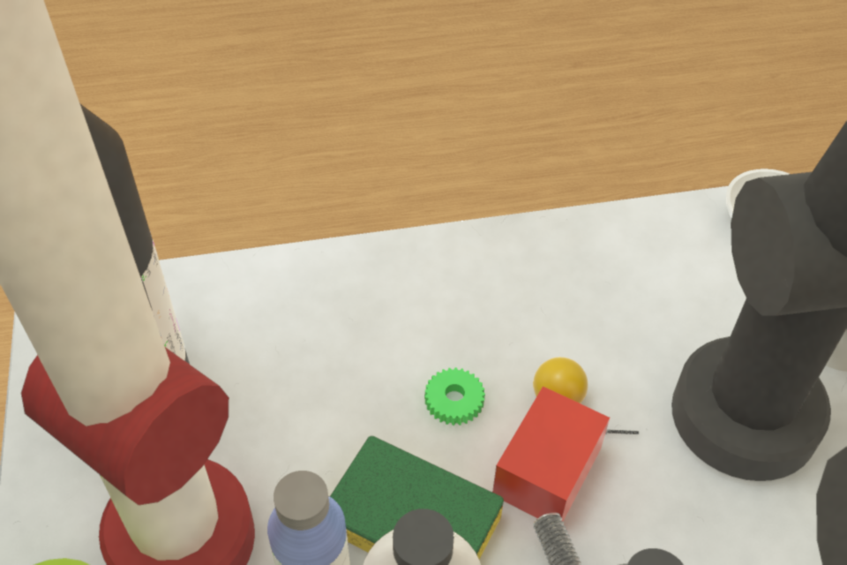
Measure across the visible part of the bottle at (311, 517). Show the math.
True size ≈ 4.3 cm
Edges: (269, 517), (344, 517)
Size in the image = 344 − 269 = 75 px
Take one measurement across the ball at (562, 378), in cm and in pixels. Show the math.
True size ≈ 3.8 cm
Edges: (535, 374), (588, 382)
Size in the image = √((588 − 535)² + (382 − 374)²) = 54 px
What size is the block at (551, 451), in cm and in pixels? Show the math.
True size ≈ 8.2 cm
Edges: (521, 510), (576, 402)
Size in the image = √((576 − 521)² + (510 − 402)²) = 121 px
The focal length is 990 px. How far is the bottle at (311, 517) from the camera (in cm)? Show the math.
Depth = focal length × true size ÷ size in the image = 990 × 4.3 ÷ 75 = 56.8 cm
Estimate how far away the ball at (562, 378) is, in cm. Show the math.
Depth = focal length × true size ÷ size in the image = 990 × 3.8 ÷ 54 = 69.7 cm
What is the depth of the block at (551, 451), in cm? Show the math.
Depth = focal length × true size ÷ size in the image = 990 × 8.2 ÷ 121 = 67.1 cm
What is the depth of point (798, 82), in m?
2.152
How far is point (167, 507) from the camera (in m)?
0.566
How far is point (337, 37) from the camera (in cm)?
223.4
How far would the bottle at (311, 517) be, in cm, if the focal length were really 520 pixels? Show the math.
Depth = focal length × true size ÷ size in the image = 520 × 4.3 ÷ 75 = 29.8 cm
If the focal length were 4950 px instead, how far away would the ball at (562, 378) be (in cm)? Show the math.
Depth = focal length × true size ÷ size in the image = 4950 × 3.8 ÷ 54 = 348.3 cm
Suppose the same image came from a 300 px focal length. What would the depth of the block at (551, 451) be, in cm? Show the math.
Depth = focal length × true size ÷ size in the image = 300 × 8.2 ÷ 121 = 20.3 cm
